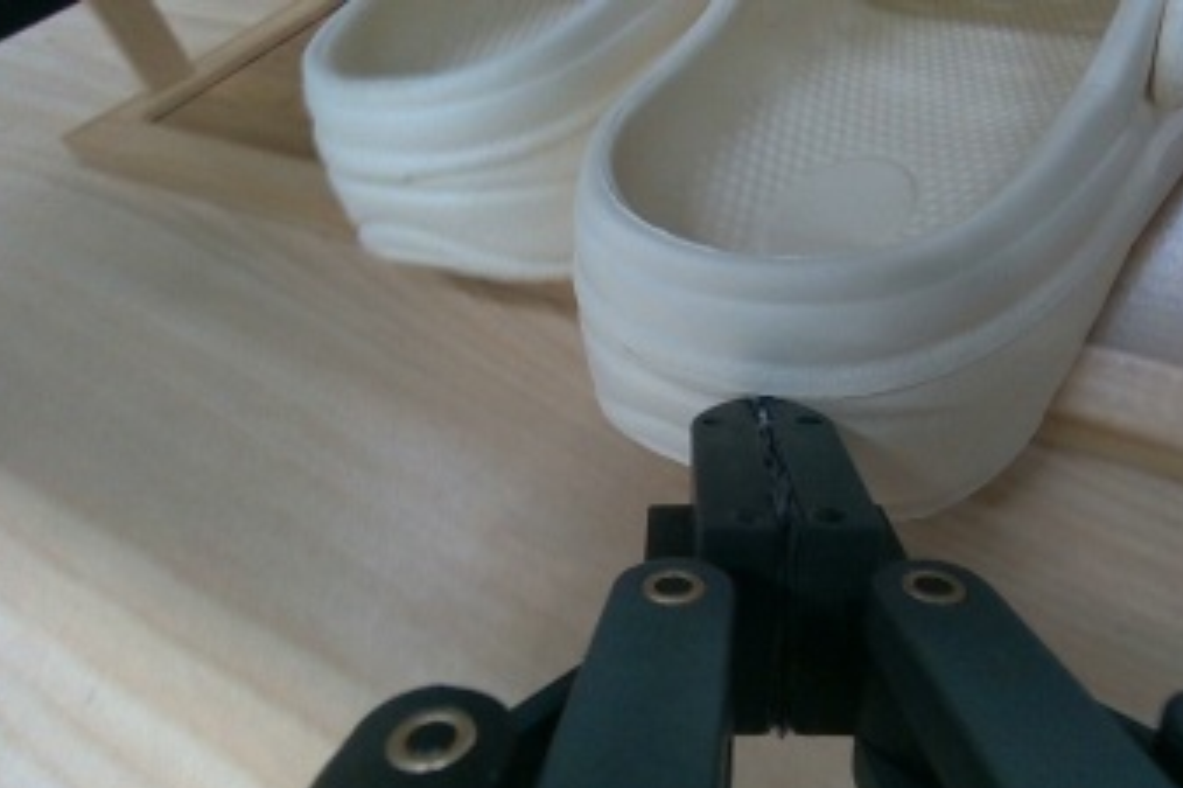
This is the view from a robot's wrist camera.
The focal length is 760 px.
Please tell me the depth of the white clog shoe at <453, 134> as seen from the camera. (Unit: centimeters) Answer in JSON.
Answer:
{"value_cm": 14.7}
